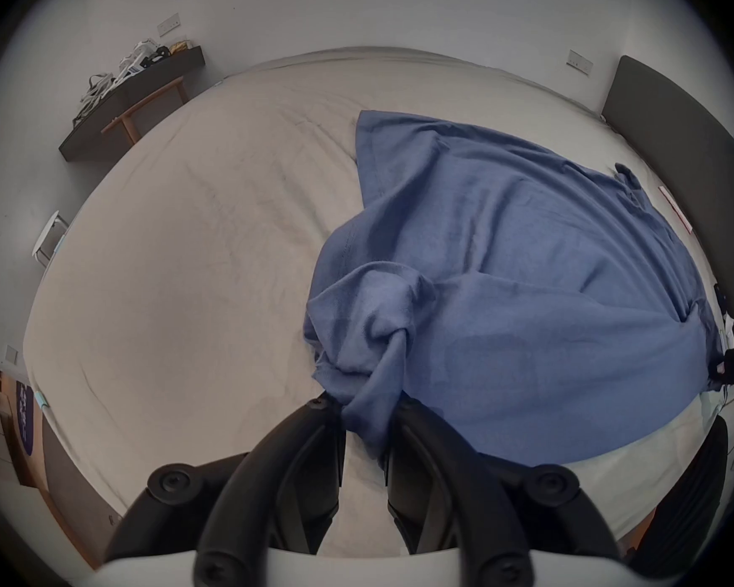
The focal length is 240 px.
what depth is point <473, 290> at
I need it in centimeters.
16.6 cm

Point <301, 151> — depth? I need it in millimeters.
240 mm

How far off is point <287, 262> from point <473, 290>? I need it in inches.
5.5 in

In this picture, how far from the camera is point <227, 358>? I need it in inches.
5.4 in

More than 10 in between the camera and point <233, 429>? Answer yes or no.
No

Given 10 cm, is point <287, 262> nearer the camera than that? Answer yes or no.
No

